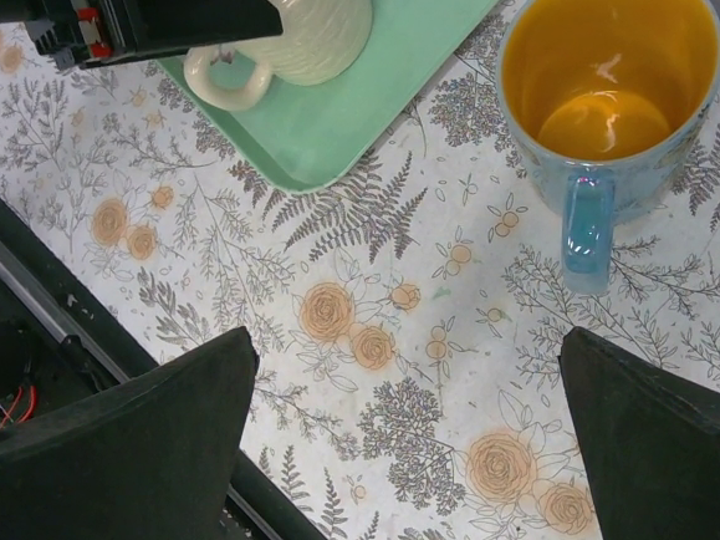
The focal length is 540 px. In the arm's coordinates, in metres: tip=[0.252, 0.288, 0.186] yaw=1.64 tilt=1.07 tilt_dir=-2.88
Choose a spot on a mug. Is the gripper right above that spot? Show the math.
Mug: at (611, 47)
Going straight down, the gripper lands at: (515, 349)
Error right in the picture ≈ 0.063 m
Error up in the picture ≈ 0.144 m
Picture right, in the arm's axes = (cos(yaw), sin(yaw)) = (cos(1.64), sin(1.64)) = (-0.069, 0.998)
Picture up, in the arm's axes = (-sin(yaw), cos(yaw)) = (-0.998, -0.069)
Move = error right × picture right + error up × picture up = 0.063 × (-0.069, 0.998) + 0.144 × (-0.998, -0.069) = (-0.148, 0.053) m
New position = tip + move = (0.252, 0.288) + (-0.148, 0.053) = (0.104, 0.341) m
Length of the move = √((-0.148)² + 0.053²) = 0.157 m
Lined up (within 0.02 m)? 0.157 ≥ 0.02, so no
